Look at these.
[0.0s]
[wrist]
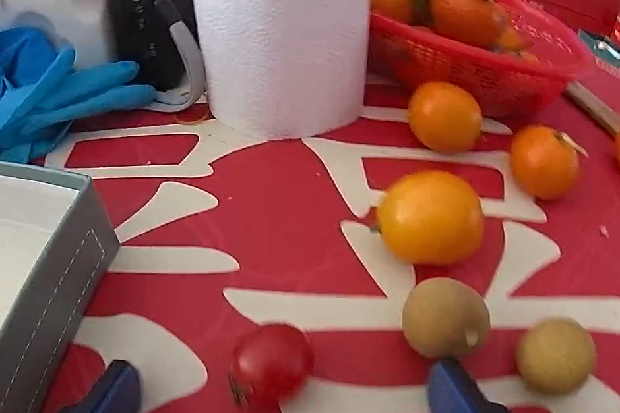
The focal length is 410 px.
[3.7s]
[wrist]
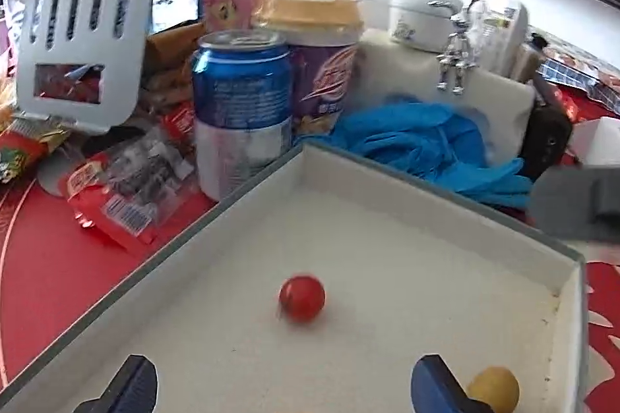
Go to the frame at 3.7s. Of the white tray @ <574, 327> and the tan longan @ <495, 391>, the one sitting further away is the white tray.
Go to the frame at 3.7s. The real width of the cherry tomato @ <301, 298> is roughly 0.9 inches.
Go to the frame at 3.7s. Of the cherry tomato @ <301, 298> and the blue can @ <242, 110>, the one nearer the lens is the cherry tomato.
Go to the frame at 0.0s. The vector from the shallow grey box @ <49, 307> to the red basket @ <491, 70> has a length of 8.0 inches.
